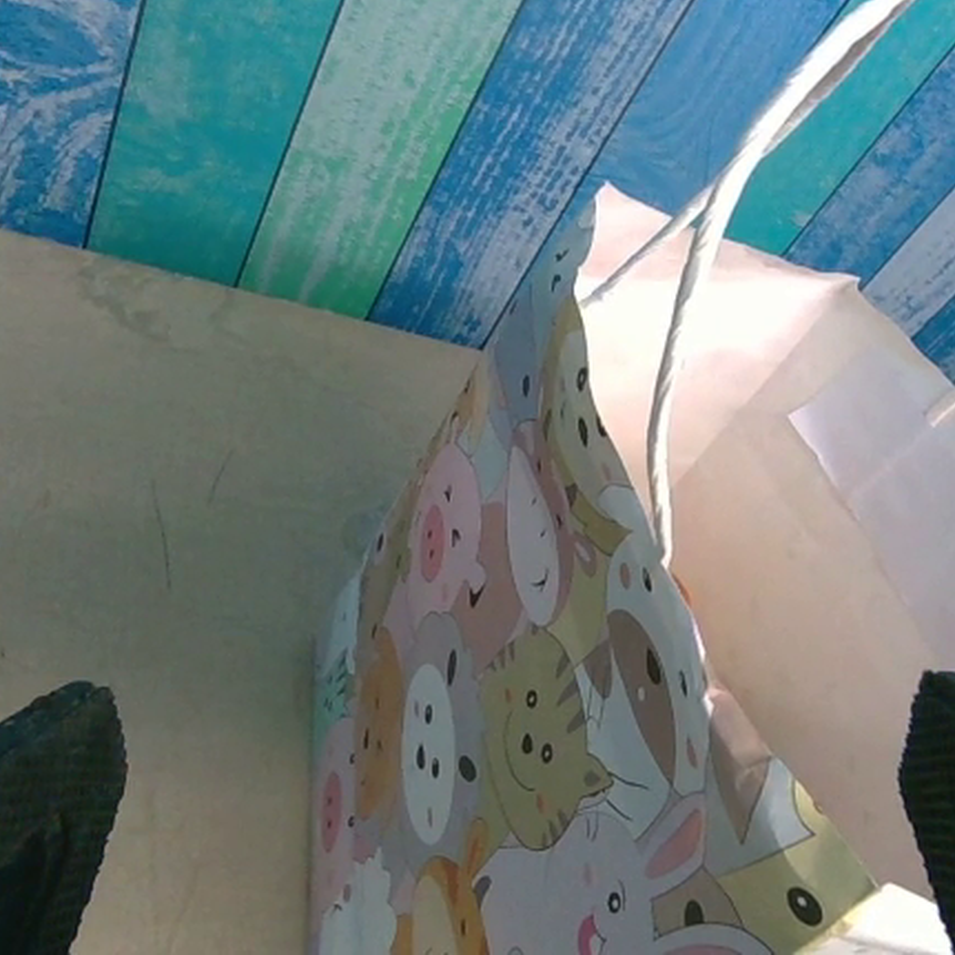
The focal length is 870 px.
Input: tool tip to the bag at pixel <543, 778>, in tool frame
a. right by 0.7 centimetres, then up by 8.9 centimetres, then forward by 6.9 centimetres b. right by 0.7 centimetres, then down by 8.9 centimetres, then forward by 6.9 centimetres
Output: b
